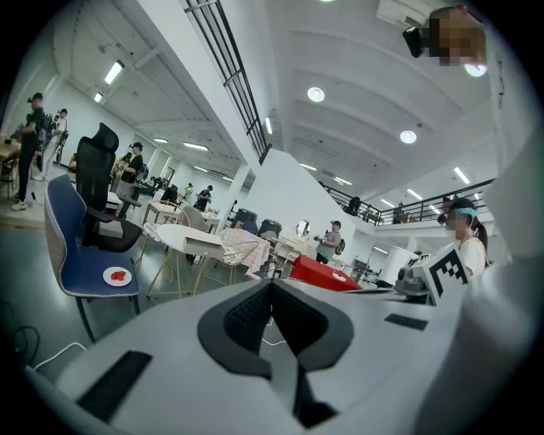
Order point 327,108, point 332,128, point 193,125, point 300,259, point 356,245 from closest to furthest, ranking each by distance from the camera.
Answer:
point 300,259 < point 193,125 < point 327,108 < point 332,128 < point 356,245

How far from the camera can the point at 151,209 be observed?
1.706 metres

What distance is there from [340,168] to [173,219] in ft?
28.321

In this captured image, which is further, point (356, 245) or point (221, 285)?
point (356, 245)

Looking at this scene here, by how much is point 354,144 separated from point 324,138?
1.519 meters

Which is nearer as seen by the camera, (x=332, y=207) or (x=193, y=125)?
(x=193, y=125)

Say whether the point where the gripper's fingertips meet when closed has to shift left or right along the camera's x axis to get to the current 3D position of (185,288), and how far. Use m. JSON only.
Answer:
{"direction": "left", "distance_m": 0.916}

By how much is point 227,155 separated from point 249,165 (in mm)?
1234

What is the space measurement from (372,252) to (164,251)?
8.991 m

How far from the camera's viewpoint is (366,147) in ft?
16.025

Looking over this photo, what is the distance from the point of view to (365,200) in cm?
826.8

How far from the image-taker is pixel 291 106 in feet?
15.211

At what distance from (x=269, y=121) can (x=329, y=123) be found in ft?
9.692

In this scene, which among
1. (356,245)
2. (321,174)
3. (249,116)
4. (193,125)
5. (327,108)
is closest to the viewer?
(193,125)

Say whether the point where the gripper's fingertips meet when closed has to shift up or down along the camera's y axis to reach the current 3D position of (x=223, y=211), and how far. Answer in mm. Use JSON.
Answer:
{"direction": "up", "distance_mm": 228}

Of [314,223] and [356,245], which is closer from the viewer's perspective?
[314,223]

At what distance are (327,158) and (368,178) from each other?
288.2 cm

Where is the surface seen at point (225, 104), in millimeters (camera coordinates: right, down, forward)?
(-851, -2096, 1872)

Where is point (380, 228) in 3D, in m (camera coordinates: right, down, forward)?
(4.977, 0.553, 4.827)

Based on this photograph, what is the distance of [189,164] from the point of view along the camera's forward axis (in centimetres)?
616.3

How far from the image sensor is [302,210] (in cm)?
431.4

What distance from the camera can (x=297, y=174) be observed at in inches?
175.22

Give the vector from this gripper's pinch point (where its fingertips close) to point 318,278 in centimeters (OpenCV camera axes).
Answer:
(44.3, 53.8, 101.6)

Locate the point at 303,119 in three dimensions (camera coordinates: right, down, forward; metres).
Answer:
(1.553, -4.673, 5.179)

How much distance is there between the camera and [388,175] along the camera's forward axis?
5.532 meters

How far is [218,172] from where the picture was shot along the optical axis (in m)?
6.484

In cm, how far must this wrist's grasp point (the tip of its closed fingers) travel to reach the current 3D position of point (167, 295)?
138.7
